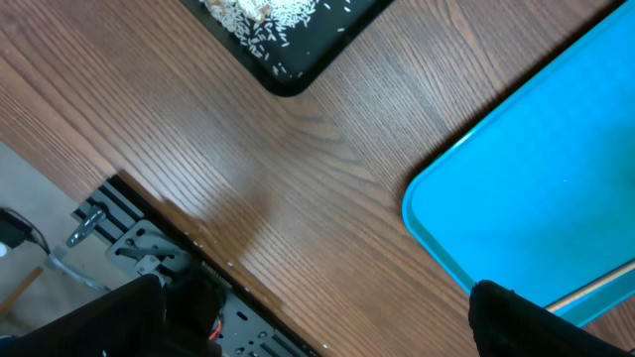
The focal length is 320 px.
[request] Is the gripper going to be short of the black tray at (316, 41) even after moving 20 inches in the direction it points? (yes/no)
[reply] no
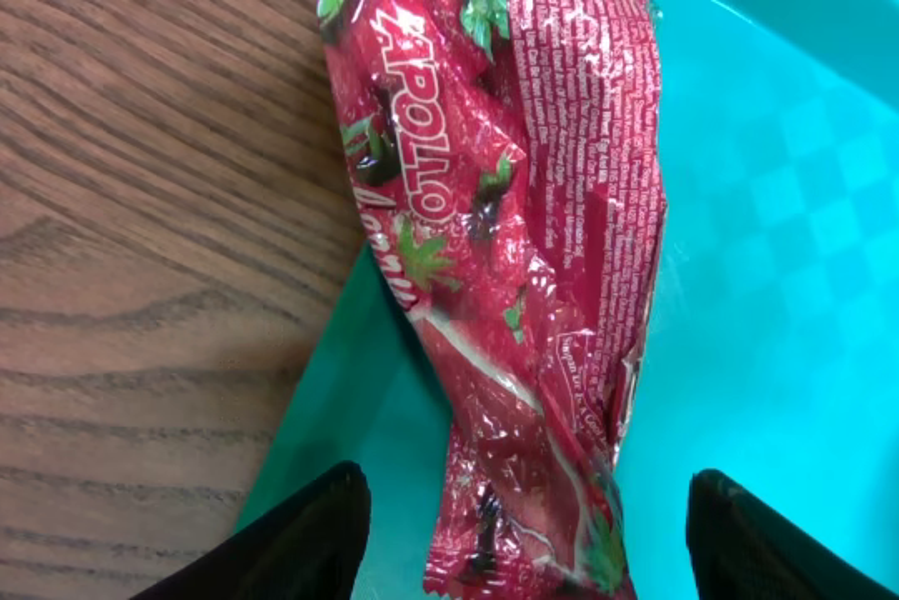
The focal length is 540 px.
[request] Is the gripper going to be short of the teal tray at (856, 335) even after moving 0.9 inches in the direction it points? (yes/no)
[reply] yes
